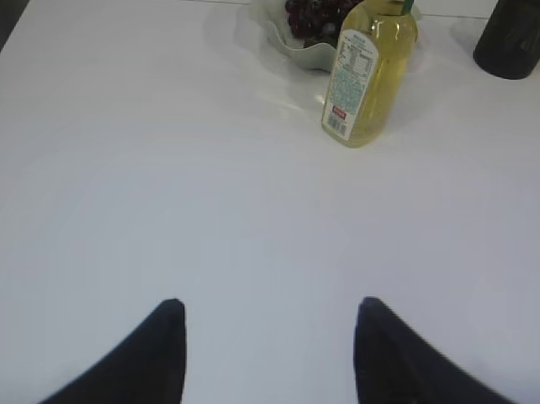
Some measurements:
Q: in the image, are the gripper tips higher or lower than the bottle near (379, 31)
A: lower
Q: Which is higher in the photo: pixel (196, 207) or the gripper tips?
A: pixel (196, 207)
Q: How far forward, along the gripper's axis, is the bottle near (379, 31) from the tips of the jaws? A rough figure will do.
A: 31 centimetres
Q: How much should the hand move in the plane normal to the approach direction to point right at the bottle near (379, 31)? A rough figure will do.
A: 9 centimetres to the right, 7 centimetres up
